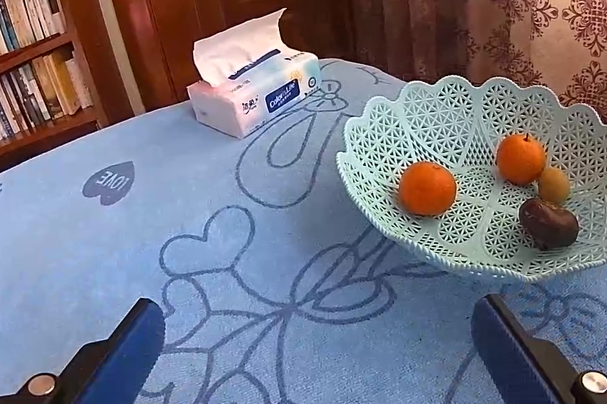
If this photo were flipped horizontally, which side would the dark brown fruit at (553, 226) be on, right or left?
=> left
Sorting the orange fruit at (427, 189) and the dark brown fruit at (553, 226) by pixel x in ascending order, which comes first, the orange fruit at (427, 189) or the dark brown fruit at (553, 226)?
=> the orange fruit
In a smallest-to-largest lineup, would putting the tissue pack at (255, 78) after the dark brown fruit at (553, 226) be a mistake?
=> no
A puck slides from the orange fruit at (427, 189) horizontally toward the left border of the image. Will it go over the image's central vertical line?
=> yes
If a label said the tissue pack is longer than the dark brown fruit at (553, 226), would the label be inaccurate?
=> no
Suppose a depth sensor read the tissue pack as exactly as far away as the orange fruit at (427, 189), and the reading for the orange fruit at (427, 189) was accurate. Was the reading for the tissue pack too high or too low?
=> too low
